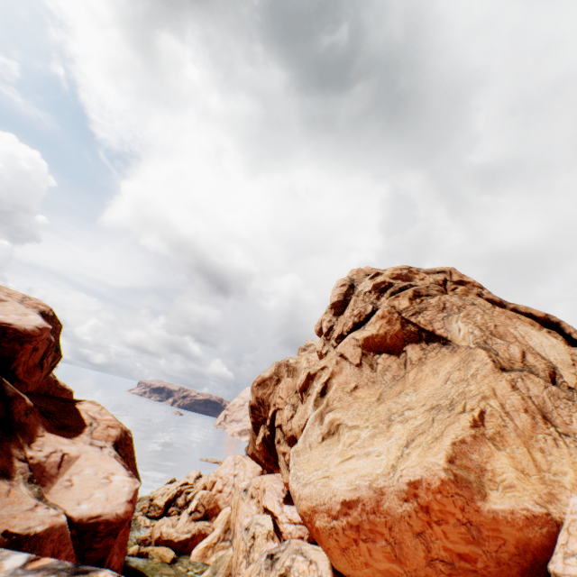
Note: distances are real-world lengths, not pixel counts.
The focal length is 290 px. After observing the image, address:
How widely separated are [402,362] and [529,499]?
10.1 m

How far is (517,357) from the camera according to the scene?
1930 centimetres

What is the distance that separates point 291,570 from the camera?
14.6m

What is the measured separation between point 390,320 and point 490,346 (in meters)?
6.77

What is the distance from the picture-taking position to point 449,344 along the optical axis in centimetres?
2141

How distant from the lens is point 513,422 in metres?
14.9

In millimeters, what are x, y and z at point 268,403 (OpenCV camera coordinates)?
(-2652, 15029, 37719)

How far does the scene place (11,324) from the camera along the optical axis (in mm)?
22234

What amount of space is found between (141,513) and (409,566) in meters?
45.2

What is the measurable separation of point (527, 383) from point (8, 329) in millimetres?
35842

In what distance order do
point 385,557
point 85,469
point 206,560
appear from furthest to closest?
point 206,560, point 85,469, point 385,557

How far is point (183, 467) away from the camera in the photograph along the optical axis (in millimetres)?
74625

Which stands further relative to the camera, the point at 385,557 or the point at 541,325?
the point at 541,325

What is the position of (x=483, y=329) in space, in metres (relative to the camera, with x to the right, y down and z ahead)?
(14.50, 3.05, 21.44)

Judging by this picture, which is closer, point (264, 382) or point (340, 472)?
point (340, 472)

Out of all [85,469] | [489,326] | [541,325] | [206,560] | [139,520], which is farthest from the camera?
[139,520]

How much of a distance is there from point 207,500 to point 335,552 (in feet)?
121

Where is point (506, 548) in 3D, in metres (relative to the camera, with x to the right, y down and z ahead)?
(8.93, 10.67, 11.84)

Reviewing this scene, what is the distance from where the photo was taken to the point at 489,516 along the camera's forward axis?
11977 mm

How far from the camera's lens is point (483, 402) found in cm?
1554

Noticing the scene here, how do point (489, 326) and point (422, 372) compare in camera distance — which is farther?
point (489, 326)

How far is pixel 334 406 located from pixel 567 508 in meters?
11.3

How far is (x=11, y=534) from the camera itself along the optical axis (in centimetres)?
1197
